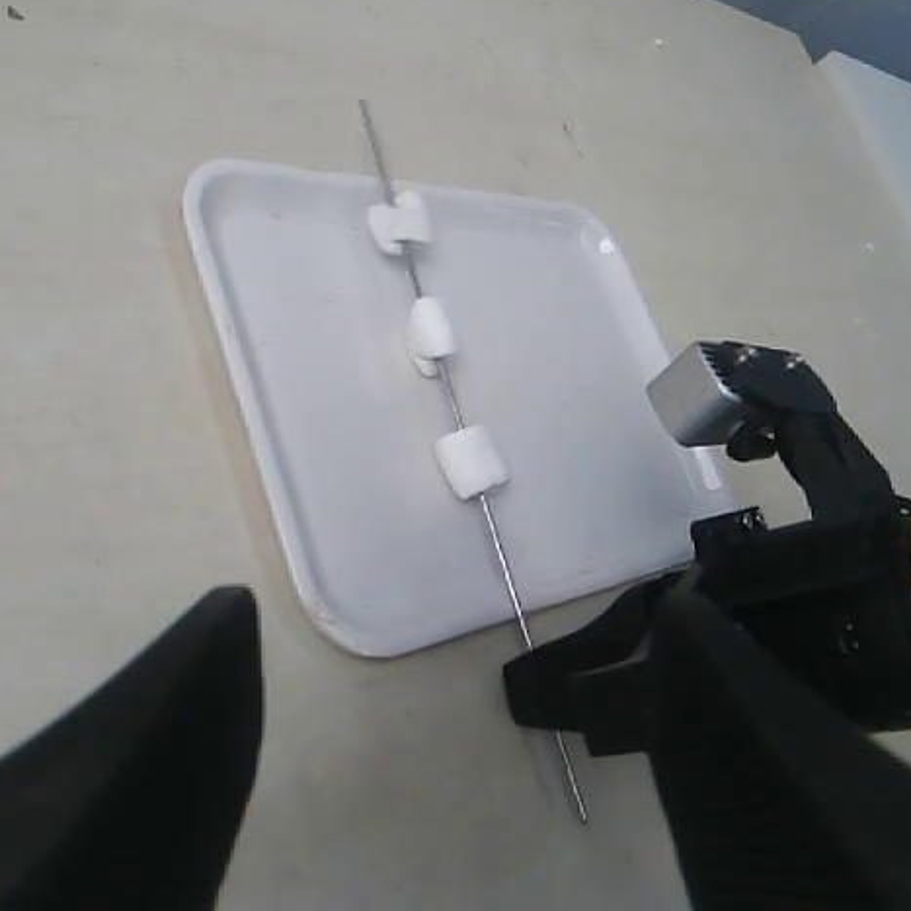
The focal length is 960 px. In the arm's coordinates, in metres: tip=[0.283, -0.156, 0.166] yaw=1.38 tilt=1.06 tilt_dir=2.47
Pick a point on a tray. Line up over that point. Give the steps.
Tray: pixel (315, 367)
Going straight down, the gripper lands at: (5, 807)
Error right in the picture: about 0.075 m
Error up in the picture: about 0.156 m
Picture right, in the arm's axes = (cos(yaw), sin(yaw)) = (cos(1.38), sin(1.38)) = (0.190, 0.982)
Picture up, in the arm's axes = (-sin(yaw), cos(yaw)) = (-0.982, 0.190)
Move = error right * picture right + error up * picture up = 0.075 * (0.190, 0.982) + 0.156 * (-0.982, 0.190) = (-0.139, 0.103) m
New position = tip + move = (0.283, -0.156) + (-0.139, 0.103) = (0.144, -0.053) m
Distance to move = sqrt((-0.139)^2 + 0.103^2) = 0.173 m
Lined up before the move (within 0.02 m)? 0.173 >= 0.02, so no
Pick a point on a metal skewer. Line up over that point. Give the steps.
Metal skewer: pixel (500, 551)
Going straight down, the gripper lands at: (5, 807)
Error right in the picture: about 0.159 m
Error up in the picture: about 0.103 m
Picture right, in the arm's axes = (cos(yaw), sin(yaw)) = (cos(1.38), sin(1.38)) = (0.190, 0.982)
Picture up, in the arm's axes = (-sin(yaw), cos(yaw)) = (-0.982, 0.190)
Move = error right * picture right + error up * picture up = 0.159 * (0.190, 0.982) + 0.103 * (-0.982, 0.190) = (-0.071, 0.176) m
New position = tip + move = (0.283, -0.156) + (-0.071, 0.176) = (0.212, 0.020) m
Distance to move = sqrt((-0.071)^2 + 0.176^2) = 0.190 m
Lined up before the move (within 0.02 m)? 0.190 >= 0.02, so no
